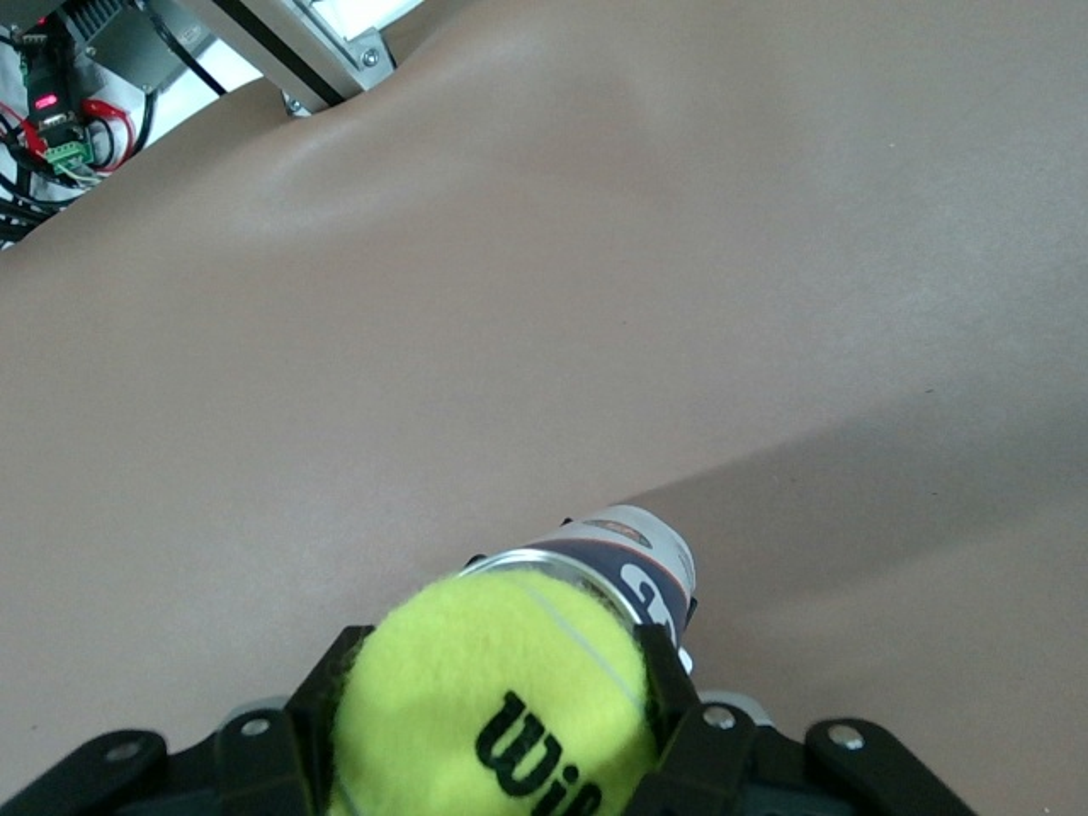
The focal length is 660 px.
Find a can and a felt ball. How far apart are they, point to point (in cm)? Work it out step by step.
Can: pixel (617, 553), depth ~ 19.3 cm
Felt ball: pixel (493, 701), depth ~ 11.0 cm
Gap across the image ~ 3.0 cm
Depth gap = 19.3 - 11.0 = 8.3 cm
Straight-line distance = sqrt(gap across the image**2 + depth gap**2) = sqrt(3.0**2 + 8.3**2) = 8.8 cm
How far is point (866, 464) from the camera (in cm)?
35.3
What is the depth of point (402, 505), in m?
0.410
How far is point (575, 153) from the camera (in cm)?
39.4
